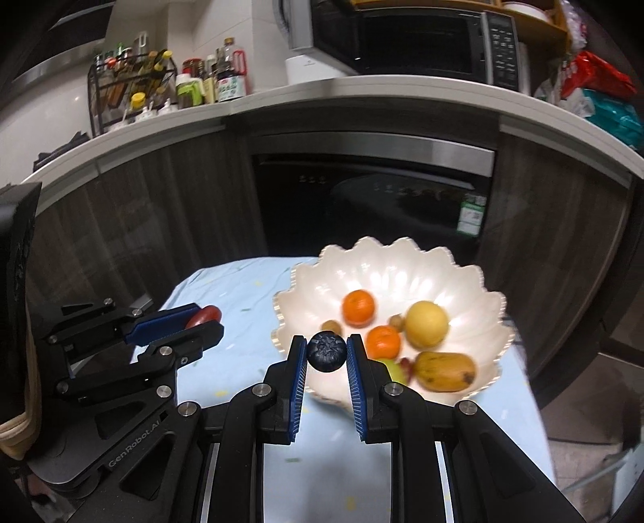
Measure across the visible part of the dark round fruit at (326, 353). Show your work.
Actual span: about 2.1 cm
Edges: (326, 330), (326, 372)
Span in the image = 372 - 330 = 42 px
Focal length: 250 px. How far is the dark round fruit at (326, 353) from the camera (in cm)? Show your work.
Depth = focal length * actual span / span in the image = 250 * 2.1 / 42 = 12.5 cm
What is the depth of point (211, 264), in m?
0.662
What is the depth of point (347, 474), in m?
0.183
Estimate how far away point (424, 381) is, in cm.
23.1
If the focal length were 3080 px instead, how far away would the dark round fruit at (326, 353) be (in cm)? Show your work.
Depth = focal length * actual span / span in the image = 3080 * 2.1 / 42 = 154.0 cm
